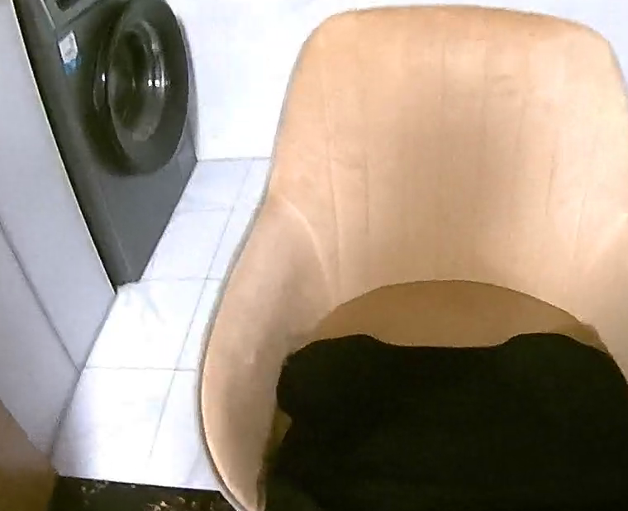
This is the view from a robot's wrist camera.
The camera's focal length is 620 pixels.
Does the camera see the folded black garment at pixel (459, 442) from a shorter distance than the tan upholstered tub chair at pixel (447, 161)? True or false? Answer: true
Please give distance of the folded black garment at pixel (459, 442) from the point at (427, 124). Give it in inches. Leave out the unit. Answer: 14.5
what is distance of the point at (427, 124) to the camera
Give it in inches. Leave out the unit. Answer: 28.0
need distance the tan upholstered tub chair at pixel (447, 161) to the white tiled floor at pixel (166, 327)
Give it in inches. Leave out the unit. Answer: 33.7
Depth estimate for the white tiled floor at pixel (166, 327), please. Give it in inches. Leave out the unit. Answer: 54.0
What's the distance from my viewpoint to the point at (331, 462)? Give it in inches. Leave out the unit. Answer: 24.3
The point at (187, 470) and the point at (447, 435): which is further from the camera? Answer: point at (187, 470)
